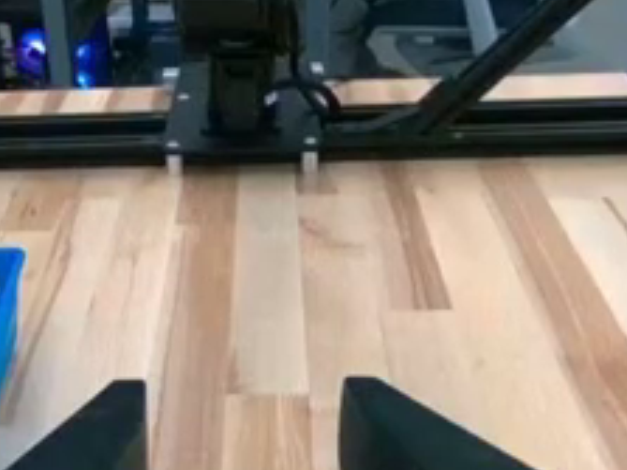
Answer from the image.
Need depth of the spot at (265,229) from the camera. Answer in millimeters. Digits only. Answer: 668
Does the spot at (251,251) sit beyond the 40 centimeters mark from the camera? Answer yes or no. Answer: Yes
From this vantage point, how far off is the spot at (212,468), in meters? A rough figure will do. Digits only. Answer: 0.45
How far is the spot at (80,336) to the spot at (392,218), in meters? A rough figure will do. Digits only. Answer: 0.25
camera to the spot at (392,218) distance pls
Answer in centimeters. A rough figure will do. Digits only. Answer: 68
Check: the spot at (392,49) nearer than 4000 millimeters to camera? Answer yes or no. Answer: Yes
